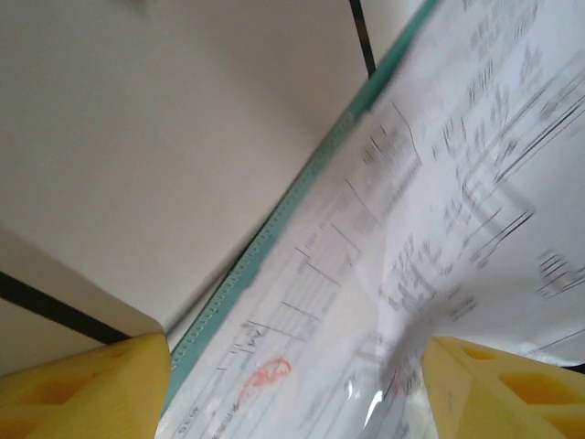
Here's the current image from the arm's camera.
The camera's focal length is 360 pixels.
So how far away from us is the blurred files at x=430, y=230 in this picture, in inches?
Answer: It's 7.1 in away.
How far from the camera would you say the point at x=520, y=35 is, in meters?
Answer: Its depth is about 0.164 m.
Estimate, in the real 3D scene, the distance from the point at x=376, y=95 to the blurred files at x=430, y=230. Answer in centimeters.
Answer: They're about 9.0 cm apart.
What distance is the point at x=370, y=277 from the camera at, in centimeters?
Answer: Roughly 15.6 cm from the viewpoint.
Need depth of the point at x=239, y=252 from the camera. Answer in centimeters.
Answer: The depth is 9.9 cm.
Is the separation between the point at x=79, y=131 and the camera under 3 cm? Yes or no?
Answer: No.
